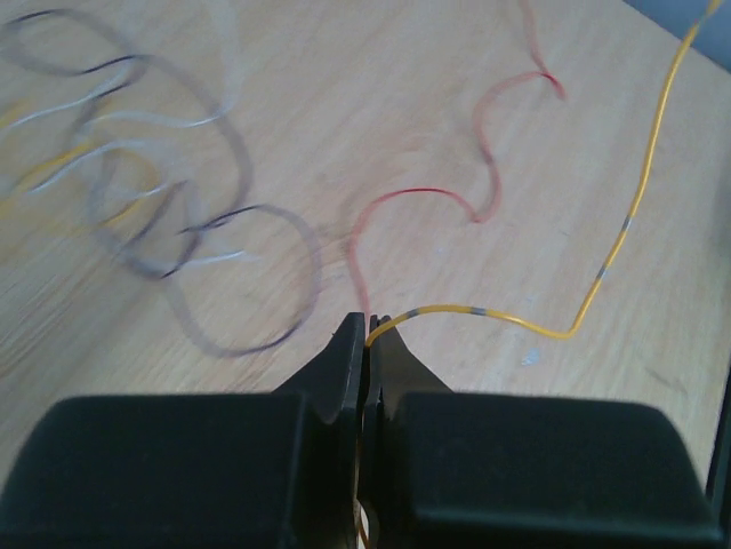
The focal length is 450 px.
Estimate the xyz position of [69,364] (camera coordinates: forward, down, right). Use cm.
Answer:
(26.5, 5.3, -17.8)

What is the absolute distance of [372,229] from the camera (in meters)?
0.34

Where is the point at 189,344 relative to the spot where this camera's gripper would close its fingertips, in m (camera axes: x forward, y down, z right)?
(0.135, 0.026, -0.107)

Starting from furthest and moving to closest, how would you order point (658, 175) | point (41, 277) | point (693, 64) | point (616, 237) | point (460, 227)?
point (693, 64) > point (658, 175) > point (616, 237) > point (460, 227) > point (41, 277)

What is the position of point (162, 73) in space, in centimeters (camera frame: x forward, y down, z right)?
(34.0, -15.5, -15.6)

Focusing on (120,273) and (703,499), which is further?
(120,273)

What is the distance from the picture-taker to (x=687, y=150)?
454 mm

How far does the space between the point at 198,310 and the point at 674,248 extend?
415 millimetres

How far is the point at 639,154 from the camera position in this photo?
43.6 centimetres

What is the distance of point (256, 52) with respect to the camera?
366 mm

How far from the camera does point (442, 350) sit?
32.5 cm

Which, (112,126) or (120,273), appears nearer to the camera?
(120,273)

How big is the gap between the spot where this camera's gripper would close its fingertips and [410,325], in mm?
180

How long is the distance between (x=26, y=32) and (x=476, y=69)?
0.36 m

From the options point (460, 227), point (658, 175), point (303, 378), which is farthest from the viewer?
point (658, 175)

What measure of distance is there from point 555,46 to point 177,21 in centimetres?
36.2

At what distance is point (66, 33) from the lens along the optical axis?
331 millimetres

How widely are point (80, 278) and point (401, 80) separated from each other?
0.972ft

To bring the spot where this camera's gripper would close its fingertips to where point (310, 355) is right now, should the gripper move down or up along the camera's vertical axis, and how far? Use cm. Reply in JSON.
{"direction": "down", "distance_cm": 3.5}

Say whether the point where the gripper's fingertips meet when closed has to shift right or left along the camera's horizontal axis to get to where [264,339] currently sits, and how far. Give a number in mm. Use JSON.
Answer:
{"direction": "left", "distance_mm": 61}

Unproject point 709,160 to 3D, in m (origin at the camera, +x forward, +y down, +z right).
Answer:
(0.458, -0.119, 0.356)

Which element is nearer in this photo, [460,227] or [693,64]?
[460,227]

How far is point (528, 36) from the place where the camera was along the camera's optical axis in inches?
17.73

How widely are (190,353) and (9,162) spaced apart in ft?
0.58

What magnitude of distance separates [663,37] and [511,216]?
33.4cm

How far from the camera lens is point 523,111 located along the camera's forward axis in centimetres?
41.6

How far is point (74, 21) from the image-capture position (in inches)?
13.20
